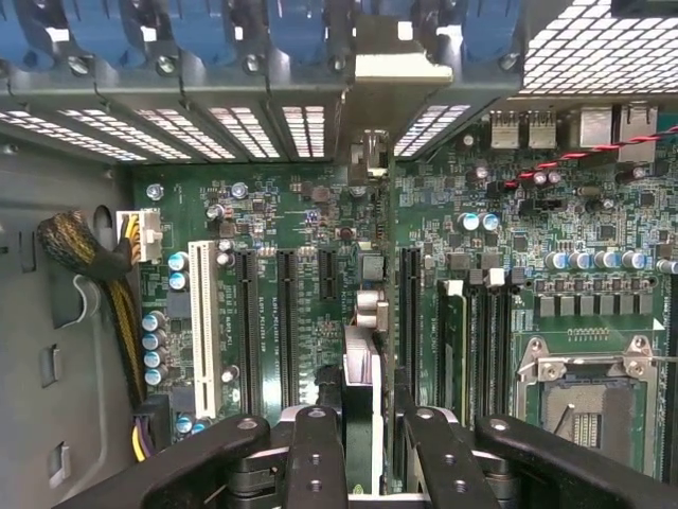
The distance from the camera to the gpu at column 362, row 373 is 127 millimetres.
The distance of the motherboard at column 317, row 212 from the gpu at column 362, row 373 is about 102 millimetres.
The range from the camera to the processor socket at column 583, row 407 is 218 millimetres.
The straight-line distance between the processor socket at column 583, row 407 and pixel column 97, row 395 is 239 millimetres.
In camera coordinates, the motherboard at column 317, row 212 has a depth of 209 millimetres.
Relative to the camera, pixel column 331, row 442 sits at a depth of 92 millimetres.
